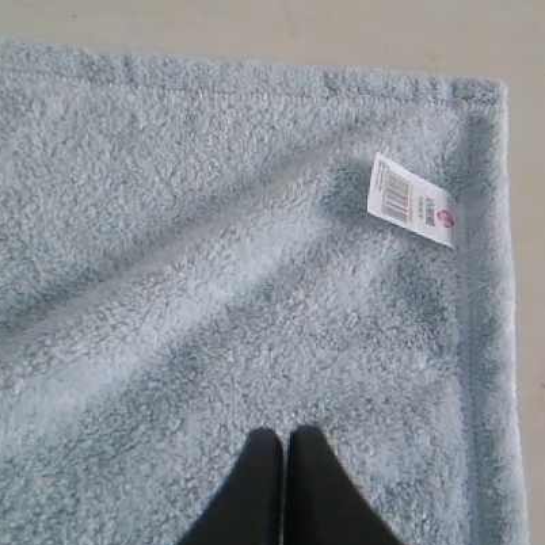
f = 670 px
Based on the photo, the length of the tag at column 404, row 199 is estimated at 4 centimetres.
